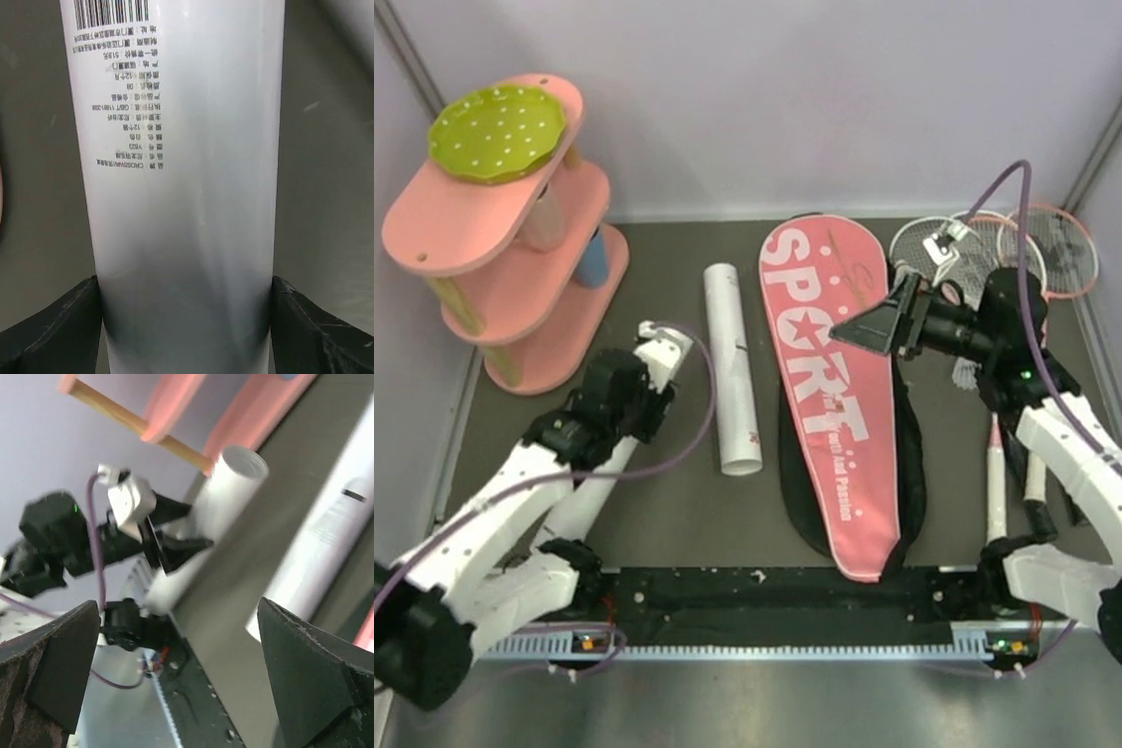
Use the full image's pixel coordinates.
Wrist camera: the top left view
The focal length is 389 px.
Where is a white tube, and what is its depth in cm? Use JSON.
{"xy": [178, 199], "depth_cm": 10.5}
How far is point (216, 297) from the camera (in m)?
0.12
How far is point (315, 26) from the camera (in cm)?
22.3
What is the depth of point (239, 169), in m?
0.11
